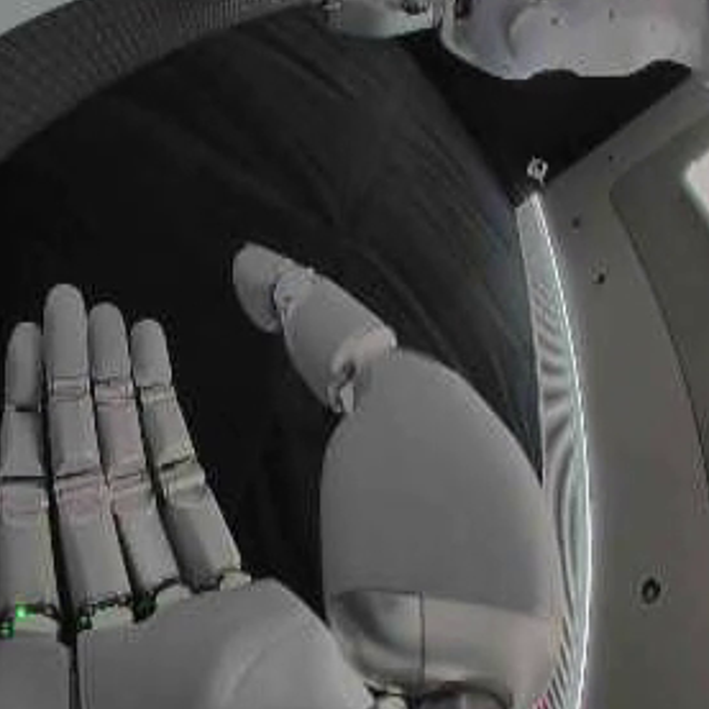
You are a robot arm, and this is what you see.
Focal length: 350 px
The distance from the camera to the surface at 70,47 is 148 mm.
The surface at 234,495 is at a depth of 551 mm.
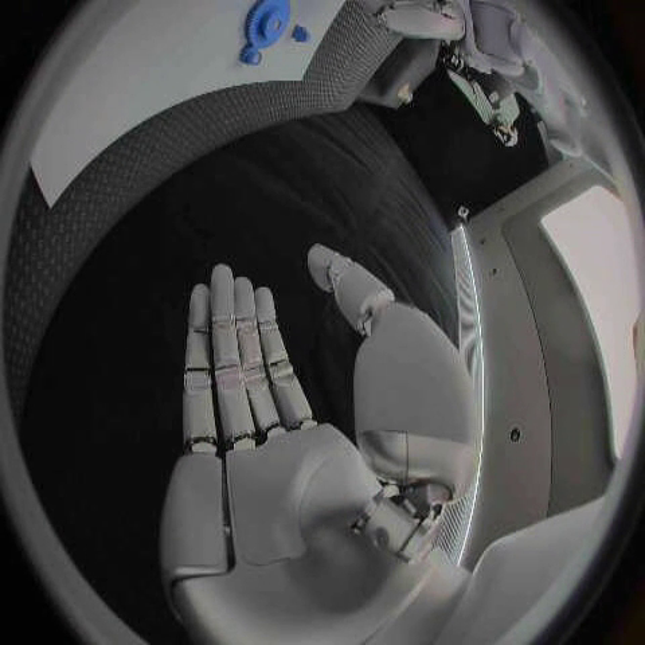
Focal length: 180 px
The distance from the camera to the surface at 329,410 is 618 mm.
The surface at 313,159 is at a depth of 951 mm.
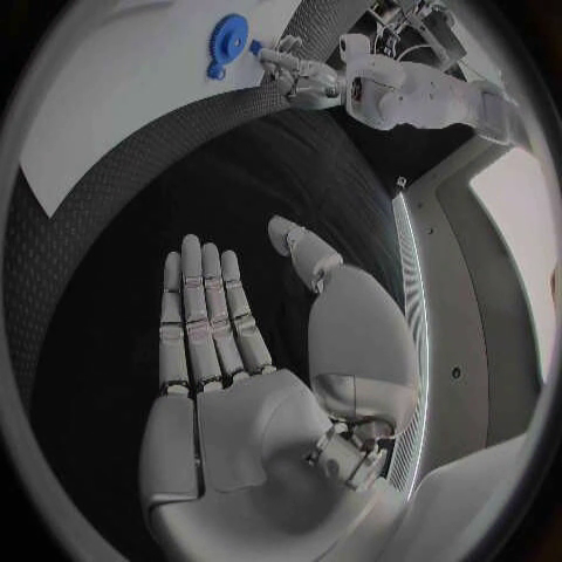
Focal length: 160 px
The distance from the camera to the surface at 292,317 is 681 mm.
The surface at 276,292 is at a depth of 683 mm.
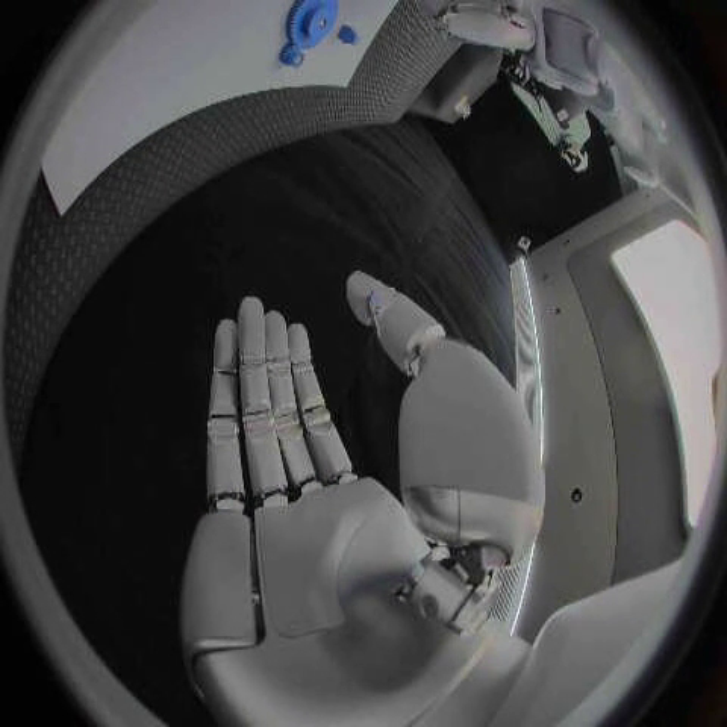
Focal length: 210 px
The distance from the camera to the surface at 417,255 is 1073 mm.
The surface at 346,432 is at a depth of 597 mm.
